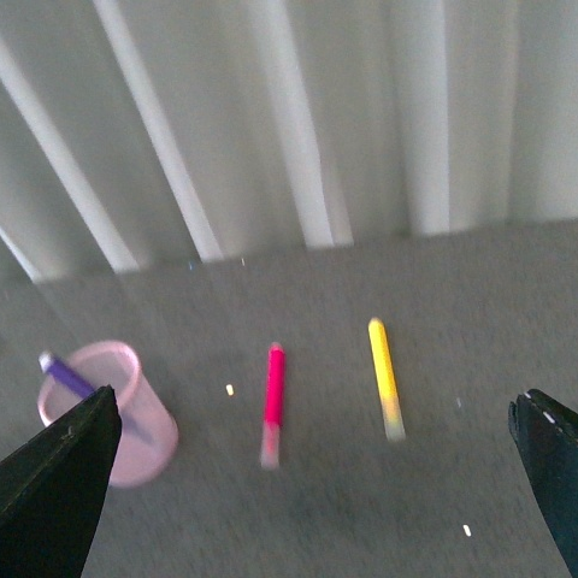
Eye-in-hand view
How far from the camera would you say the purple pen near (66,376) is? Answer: 0.395 metres
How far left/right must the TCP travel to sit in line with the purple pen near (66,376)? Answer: 0.175 metres to the left
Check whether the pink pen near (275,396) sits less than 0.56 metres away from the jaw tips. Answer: Yes
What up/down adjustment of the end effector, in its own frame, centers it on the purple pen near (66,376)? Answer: 0.186 metres down
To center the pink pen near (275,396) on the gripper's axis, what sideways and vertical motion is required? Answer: 0.002 metres to the left; 0.241 metres down
